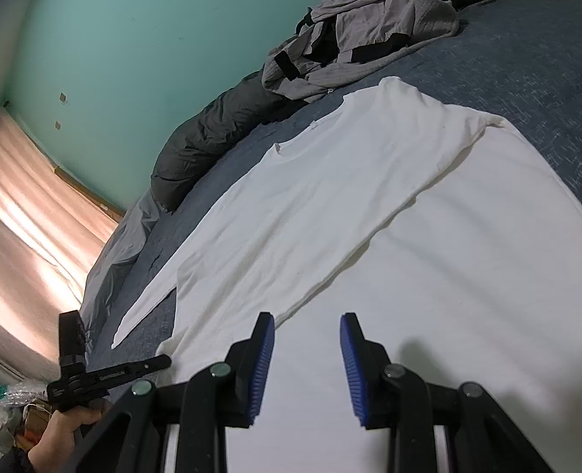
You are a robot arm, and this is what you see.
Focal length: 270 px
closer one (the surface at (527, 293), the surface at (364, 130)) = surface at (527, 293)
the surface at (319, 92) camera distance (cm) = 62.2
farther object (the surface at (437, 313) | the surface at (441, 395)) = surface at (437, 313)
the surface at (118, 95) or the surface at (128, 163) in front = surface at (118, 95)
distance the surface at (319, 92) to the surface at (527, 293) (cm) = 67.0
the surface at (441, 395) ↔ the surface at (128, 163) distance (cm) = 194.1
